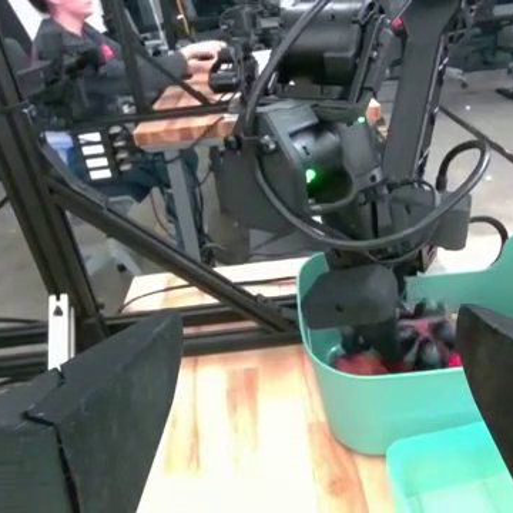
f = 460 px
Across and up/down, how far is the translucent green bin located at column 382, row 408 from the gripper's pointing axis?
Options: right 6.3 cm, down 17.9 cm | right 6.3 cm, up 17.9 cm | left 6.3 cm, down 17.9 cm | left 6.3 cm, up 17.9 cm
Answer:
right 6.3 cm, down 17.9 cm
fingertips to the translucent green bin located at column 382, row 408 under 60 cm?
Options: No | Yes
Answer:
Yes
